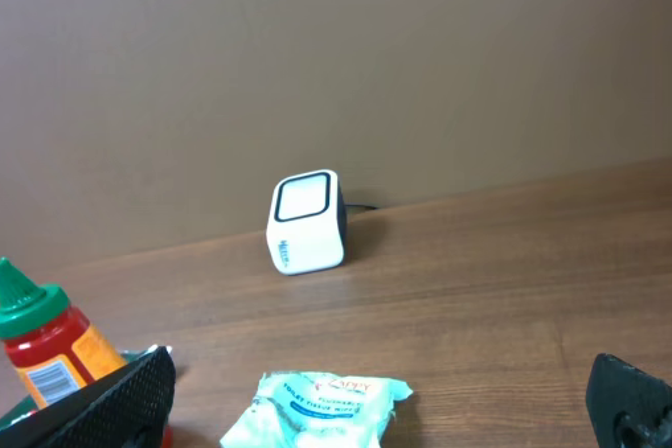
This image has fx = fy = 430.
The bottle located at x=41, y=344, left of the hand or right of it?
left

How far the fingers are from the scanner located at x=307, y=222 in m?
0.424

What's the distance from the claw tips to the tissue pack located at x=319, y=414 in m?
0.224

If the hand keeps moving straight where it points, how far until the fingertips are level with the bottle located at x=41, y=344 in m?
0.131

